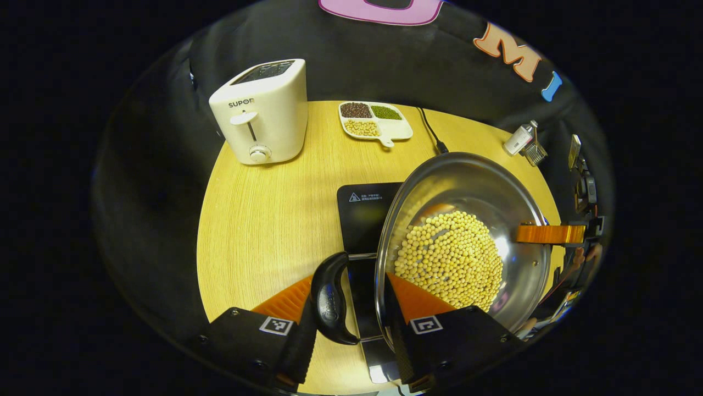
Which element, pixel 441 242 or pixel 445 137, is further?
pixel 445 137

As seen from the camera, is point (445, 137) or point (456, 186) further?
point (445, 137)

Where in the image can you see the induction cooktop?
[365, 212]

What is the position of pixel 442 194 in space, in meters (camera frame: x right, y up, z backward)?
(0.106, 0.009, -0.187)

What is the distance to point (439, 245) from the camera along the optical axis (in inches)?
7.36

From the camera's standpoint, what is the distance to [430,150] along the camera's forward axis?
0.996ft

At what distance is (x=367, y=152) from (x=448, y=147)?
19.4cm

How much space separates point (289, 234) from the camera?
20.0 centimetres

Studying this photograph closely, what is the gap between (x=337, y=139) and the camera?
0.904 ft

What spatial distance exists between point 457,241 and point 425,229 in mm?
53

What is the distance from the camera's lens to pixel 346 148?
0.269m

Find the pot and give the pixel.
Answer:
(467, 242)

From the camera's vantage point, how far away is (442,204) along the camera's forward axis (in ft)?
0.639

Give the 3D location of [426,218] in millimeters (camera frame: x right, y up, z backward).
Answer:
(86, -23, -192)

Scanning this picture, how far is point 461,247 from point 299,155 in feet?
0.896

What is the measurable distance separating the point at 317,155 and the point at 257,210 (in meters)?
0.126

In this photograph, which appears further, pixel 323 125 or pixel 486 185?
pixel 323 125

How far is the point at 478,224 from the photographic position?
0.659 ft

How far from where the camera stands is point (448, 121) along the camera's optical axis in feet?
1.265
